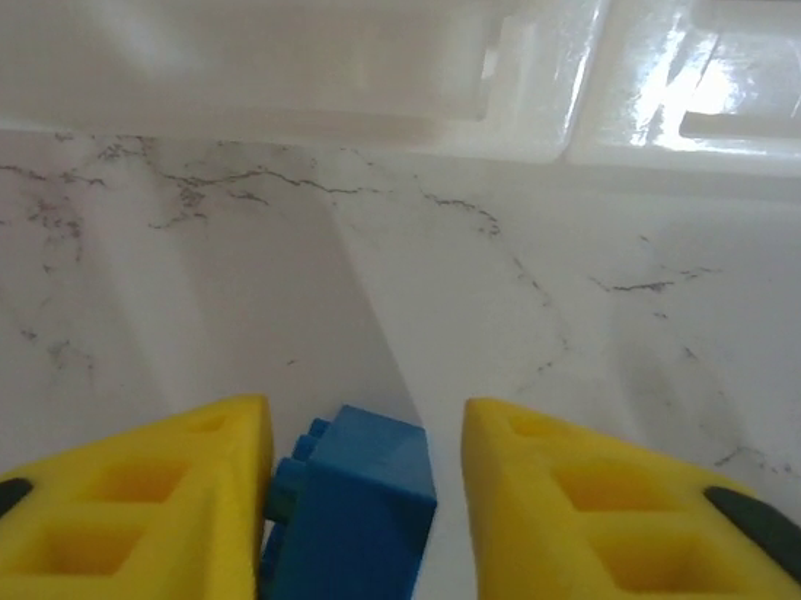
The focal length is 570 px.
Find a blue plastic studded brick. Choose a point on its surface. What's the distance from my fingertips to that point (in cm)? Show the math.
Where the fingertips would meet: pixel (367, 425), depth ≈ 9.5 cm
Blue plastic studded brick: pixel (357, 498), depth ≈ 7.9 cm
Forward = object depth - fingertip depth = 7.9 - 9.5 = -1.6 cm
Right of the fingertips ≈ -0.2 cm
Down from the fingertips ≈ 0.5 cm
Straight-line distance = √(forward² + right² + down²) = √((-1.6)² + (-0.2)² + 0.5²) = 1.7 cm
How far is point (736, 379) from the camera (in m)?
0.121
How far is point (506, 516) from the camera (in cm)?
7.0
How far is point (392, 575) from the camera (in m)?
0.078
